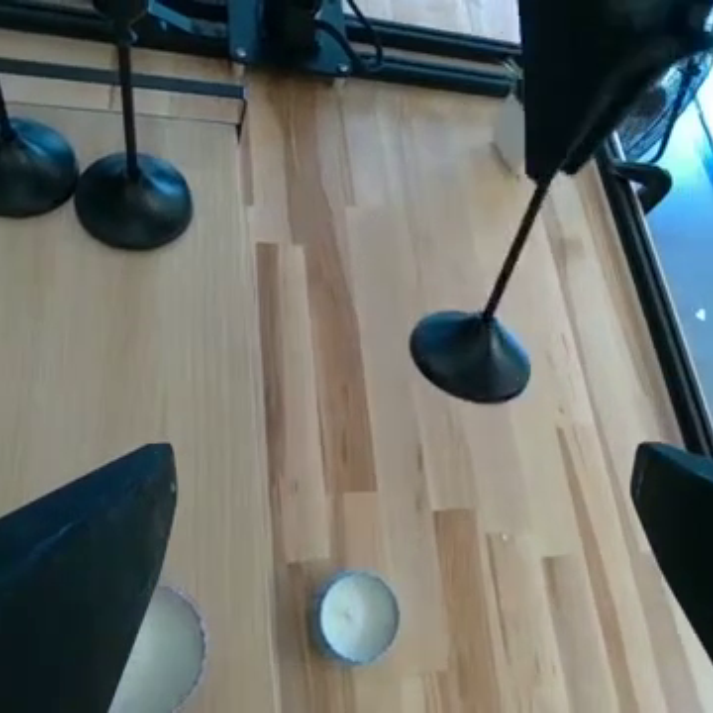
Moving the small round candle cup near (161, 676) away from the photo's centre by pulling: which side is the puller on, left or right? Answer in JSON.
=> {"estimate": "left"}
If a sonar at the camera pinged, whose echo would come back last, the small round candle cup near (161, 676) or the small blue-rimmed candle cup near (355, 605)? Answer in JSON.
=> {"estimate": "the small blue-rimmed candle cup"}
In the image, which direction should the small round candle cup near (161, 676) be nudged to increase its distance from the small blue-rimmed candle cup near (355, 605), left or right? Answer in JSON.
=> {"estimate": "left"}
